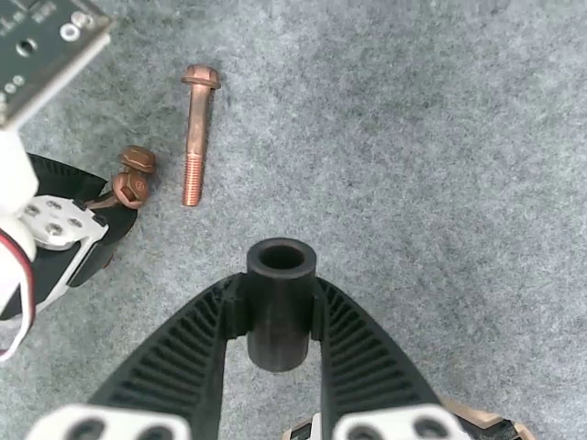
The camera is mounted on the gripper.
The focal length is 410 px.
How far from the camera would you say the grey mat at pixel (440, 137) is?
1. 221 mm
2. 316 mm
1.
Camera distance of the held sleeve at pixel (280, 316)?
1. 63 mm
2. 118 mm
2.
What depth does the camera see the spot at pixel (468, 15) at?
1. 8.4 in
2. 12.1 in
1.
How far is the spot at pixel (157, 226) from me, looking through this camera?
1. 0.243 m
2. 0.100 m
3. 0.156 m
1.
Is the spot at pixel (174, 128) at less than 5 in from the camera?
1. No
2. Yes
1.
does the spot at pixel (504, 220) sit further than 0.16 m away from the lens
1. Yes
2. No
1.
